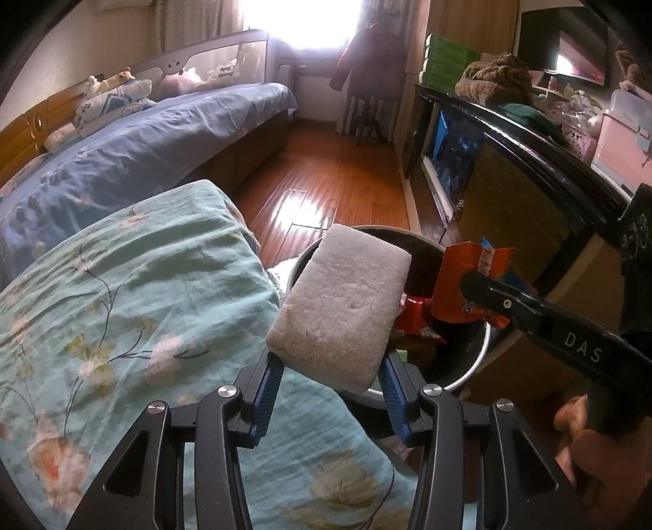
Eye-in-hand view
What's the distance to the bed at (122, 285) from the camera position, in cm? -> 17.6 cm
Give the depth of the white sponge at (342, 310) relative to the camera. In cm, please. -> 10.6 cm
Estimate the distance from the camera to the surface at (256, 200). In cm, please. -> 114.6 cm
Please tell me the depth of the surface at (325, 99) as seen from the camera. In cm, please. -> 195.4 cm
